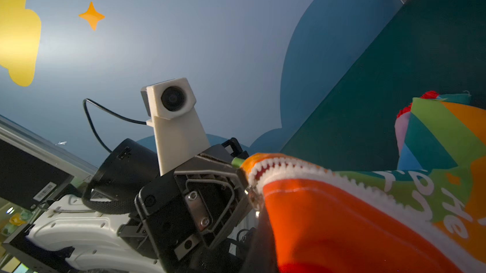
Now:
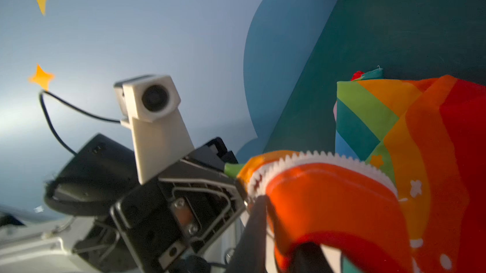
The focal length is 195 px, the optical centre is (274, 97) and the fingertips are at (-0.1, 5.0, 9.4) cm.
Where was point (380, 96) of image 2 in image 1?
[469, 124]
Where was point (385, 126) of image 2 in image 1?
[469, 154]
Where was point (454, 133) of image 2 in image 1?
out of view
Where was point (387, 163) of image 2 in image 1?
[464, 188]
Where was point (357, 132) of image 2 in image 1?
[432, 151]
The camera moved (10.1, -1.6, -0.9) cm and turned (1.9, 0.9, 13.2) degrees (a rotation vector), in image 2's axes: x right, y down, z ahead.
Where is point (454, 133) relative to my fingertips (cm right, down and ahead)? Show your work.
Match in image 1: out of view, so can't triangulate
Estimated depth ~ 16.0 cm
Right of the camera ~ 14.8 cm
Down from the camera ~ 2.8 cm
Offset = (right, down, depth) - fingertips = (14.8, 2.8, 16.0) - (-0.1, 5.0, 9.4) = (14.9, -2.2, 6.6) cm
Would closing now pinch that exact spot? no
